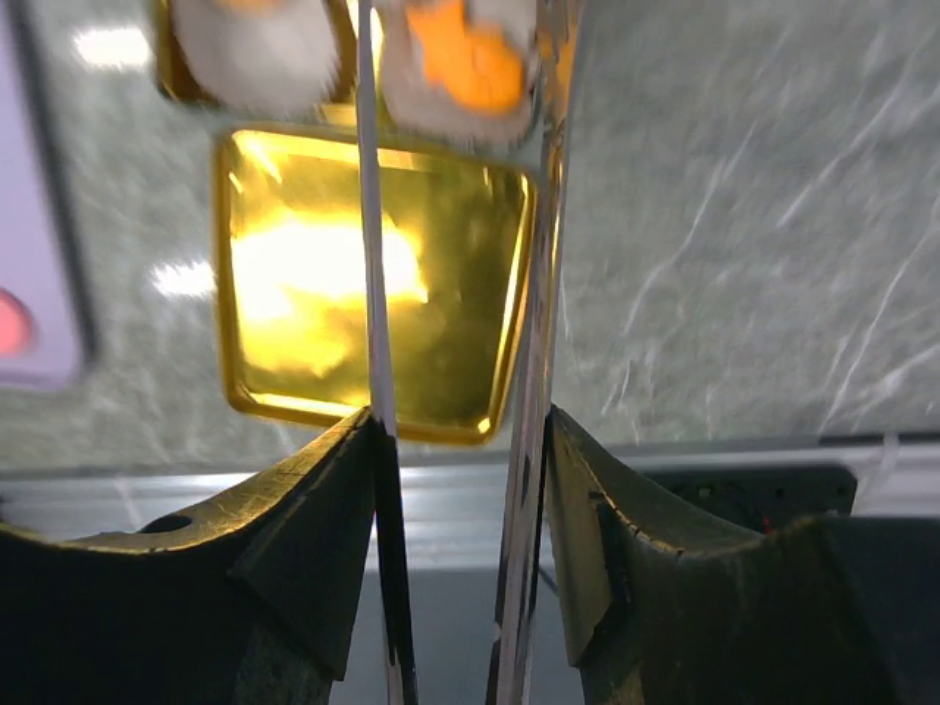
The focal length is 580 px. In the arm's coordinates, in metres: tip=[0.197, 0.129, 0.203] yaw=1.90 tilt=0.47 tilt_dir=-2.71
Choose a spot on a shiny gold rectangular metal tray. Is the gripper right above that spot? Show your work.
Shiny gold rectangular metal tray: pixel (458, 213)
Where the gripper would land: (494, 245)
Error right in the image ≈ -0.019 m
Error up in the image ≈ 0.018 m
Image right, in the arm's axes = (cos(yaw), sin(yaw)) = (cos(1.90), sin(1.90)) = (-0.323, 0.946)
Image up, in the arm's axes = (-sin(yaw), cos(yaw)) = (-0.946, -0.323)
Move = error right × image right + error up × image up = -0.019 × (-0.323, 0.946) + 0.018 × (-0.946, -0.323) = (-0.011, -0.024) m
Target = tip + move = (0.197, 0.129) + (-0.011, -0.024) = (0.186, 0.105) m
Length of the move = √((-0.011)² + (-0.024)²) = 0.026 m
Lined up (within 0.02 m)? 0.026 ≥ 0.02, so no
